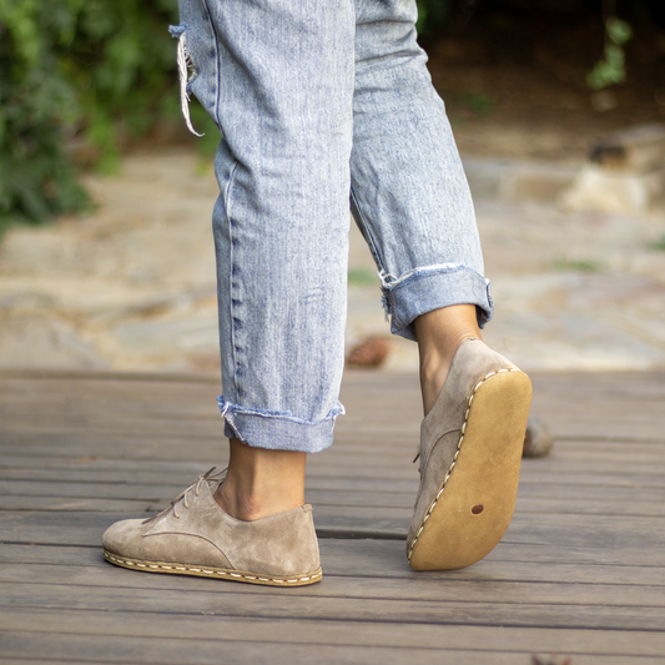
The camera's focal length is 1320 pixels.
[request] What's the depth to the loose thread on jeans (feet)?
[reply] 4.9 ft
[request] Distance of the spot at (x=434, y=550) from the lens (feet)?
[reply] 5.0 ft
[request] please estimate depth for the shoelace located at (x=186, y=492)
Give it in feet.
[reply] 5.2 ft
[request] What distance is there between the loose thread on jeans located at (x=184, y=80) and the rolled jeans cuff located at (x=277, y=428) (feet)?
[reply] 1.3 ft
[request] What's nearer the camera in this picture, the spot at (x=560, y=522) or the beige suede shoe located at (x=469, y=461)?
[reply] The beige suede shoe located at (x=469, y=461)
[request] How much distance separates the camera from the spot at (x=278, y=290) (feet)?
[reply] 4.7 ft
[request] depth of the rolled jeans cuff located at (x=277, y=428)
Give it in feet.
[reply] 4.8 ft
[request] Let me know the depth of the spot at (x=374, y=154). Give it in feet.
[reply] 5.3 ft
